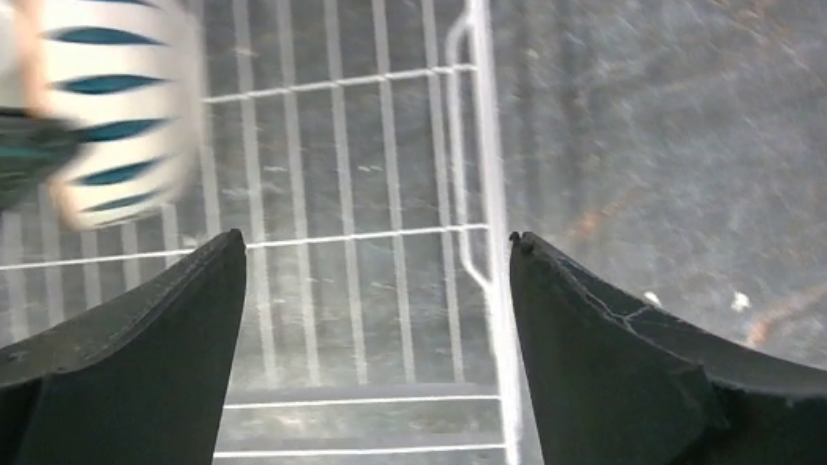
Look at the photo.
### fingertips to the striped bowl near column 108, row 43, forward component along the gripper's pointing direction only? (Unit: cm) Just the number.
8.1

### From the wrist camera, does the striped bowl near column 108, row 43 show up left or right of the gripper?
left

